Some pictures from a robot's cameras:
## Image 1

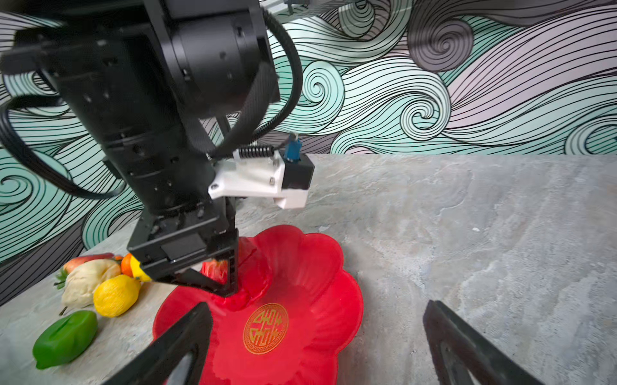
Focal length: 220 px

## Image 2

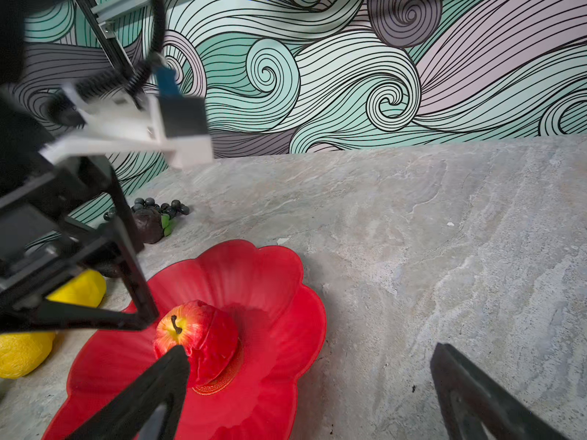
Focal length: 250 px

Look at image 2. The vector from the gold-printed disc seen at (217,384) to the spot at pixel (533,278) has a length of 34.2 cm.
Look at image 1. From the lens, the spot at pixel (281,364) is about 24.1 cm away.
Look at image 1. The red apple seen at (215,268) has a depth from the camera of 21.5 cm.
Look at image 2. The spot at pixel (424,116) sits 51.5 cm from the camera.
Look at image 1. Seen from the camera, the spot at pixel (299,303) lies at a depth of 29.7 cm.
